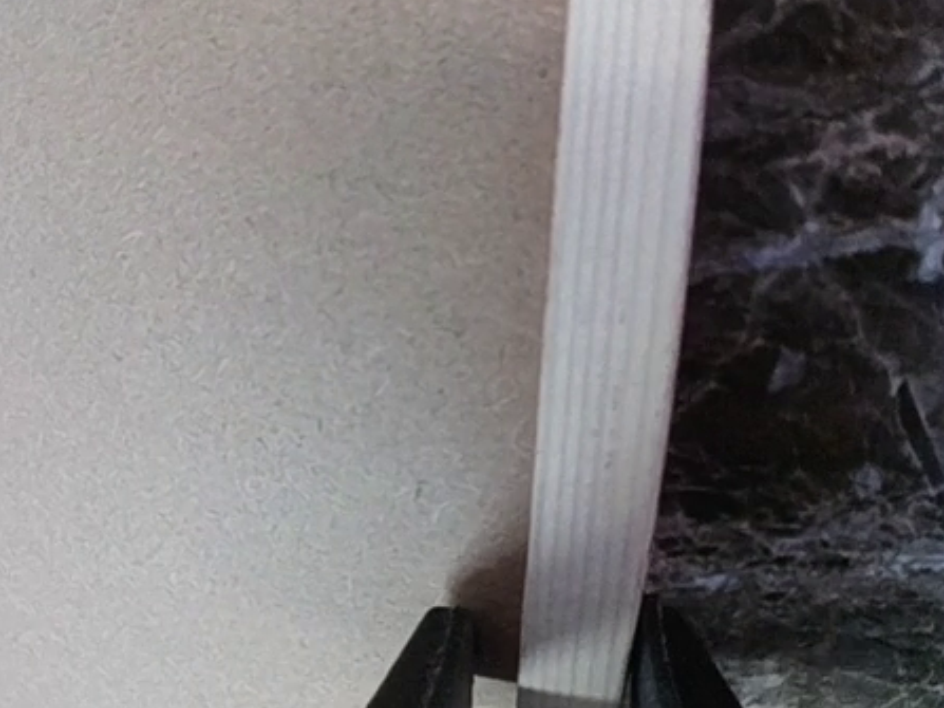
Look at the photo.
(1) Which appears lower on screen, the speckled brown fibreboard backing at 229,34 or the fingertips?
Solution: the fingertips
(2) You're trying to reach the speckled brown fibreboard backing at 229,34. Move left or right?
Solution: left
